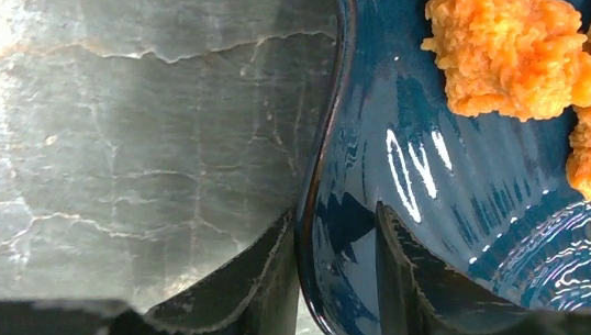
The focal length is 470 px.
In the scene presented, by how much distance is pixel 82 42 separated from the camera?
0.392ft

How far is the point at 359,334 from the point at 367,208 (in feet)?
0.136

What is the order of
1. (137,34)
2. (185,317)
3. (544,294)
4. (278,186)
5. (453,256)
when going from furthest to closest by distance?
1. (544,294)
2. (453,256)
3. (278,186)
4. (137,34)
5. (185,317)

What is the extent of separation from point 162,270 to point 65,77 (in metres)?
0.060

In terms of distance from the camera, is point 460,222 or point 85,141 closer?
point 85,141

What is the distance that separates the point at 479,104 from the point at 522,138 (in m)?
0.038

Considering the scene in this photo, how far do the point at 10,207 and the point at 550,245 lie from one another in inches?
7.31

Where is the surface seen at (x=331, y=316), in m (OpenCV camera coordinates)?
(0.011, 0.046, 0.148)

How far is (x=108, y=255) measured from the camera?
138 millimetres

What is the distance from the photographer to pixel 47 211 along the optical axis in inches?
5.10

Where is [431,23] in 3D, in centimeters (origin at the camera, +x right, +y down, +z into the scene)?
(4.2, -4.4, 14.0)

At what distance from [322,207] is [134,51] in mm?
67

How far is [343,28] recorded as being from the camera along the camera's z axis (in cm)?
13.4

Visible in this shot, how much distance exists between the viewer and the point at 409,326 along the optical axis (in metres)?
0.071

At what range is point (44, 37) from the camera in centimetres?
11.7

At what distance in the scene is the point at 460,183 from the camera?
0.529ft

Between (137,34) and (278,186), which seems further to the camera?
(278,186)

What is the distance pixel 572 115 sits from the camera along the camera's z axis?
0.166m

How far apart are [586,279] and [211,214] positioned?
0.537ft

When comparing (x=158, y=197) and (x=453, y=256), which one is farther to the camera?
(x=453, y=256)

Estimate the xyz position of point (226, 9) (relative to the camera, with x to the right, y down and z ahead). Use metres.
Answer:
(-0.018, -0.042, 0.127)

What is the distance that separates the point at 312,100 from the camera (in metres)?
0.143

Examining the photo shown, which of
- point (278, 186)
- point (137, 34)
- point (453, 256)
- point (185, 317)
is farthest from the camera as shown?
point (453, 256)
